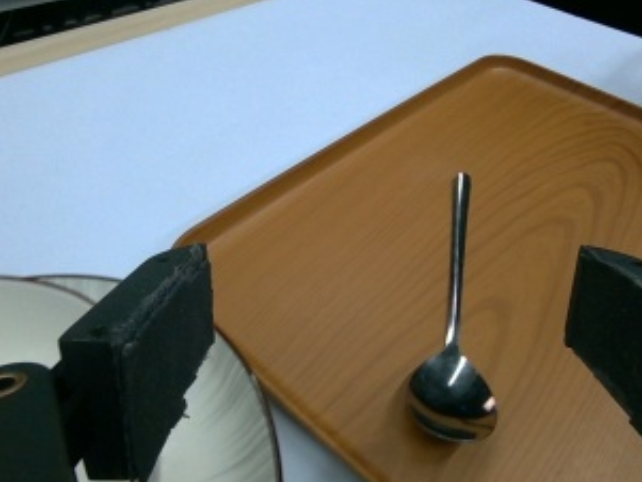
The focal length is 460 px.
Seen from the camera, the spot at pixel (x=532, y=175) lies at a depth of 314 mm.
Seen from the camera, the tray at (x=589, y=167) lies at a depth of 324 mm.
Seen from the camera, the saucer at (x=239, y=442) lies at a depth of 168 mm.
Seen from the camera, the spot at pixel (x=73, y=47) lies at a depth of 424 mm.
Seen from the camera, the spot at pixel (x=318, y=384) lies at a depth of 203 mm.
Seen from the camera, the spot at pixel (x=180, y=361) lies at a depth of 82 mm.
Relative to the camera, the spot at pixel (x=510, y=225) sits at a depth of 279 mm.
